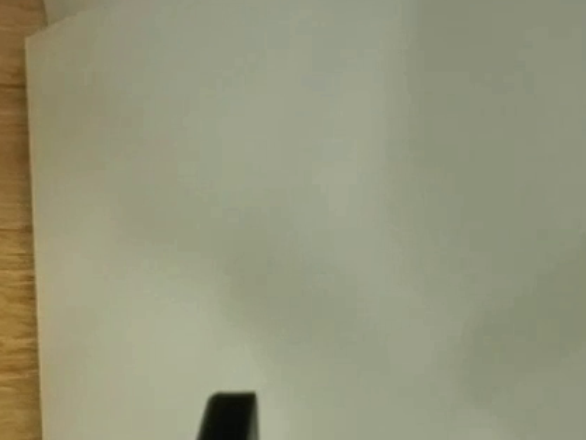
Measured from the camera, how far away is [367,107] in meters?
0.39

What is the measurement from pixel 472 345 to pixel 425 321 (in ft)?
0.10

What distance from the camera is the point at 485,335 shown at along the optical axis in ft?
1.04

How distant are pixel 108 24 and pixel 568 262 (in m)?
0.50

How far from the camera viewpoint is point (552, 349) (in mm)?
286

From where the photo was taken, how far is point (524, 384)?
298mm

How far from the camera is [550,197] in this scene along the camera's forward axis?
0.29 metres

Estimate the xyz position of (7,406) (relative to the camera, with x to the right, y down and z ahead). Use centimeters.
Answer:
(-28.7, 19.0, 104.3)

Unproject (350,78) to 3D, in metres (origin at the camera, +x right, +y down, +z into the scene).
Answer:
(0.022, -0.054, 0.399)

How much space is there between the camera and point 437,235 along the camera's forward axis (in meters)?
0.34

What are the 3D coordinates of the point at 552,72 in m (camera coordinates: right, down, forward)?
(0.072, -0.041, 0.287)

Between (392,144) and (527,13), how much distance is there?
86mm

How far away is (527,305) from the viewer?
0.30 m

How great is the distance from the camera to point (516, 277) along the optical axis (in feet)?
0.99

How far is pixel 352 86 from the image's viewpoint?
40.0cm
